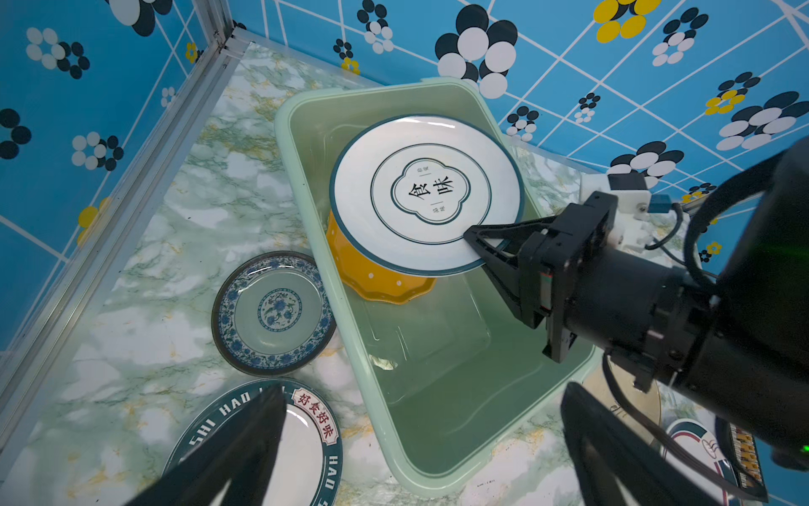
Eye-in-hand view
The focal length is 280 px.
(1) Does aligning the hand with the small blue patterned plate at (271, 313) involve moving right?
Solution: no
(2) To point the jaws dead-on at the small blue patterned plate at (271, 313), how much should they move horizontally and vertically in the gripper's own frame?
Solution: left by 20 centimeters; down by 17 centimeters
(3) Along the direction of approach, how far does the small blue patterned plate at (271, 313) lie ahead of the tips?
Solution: approximately 24 centimeters
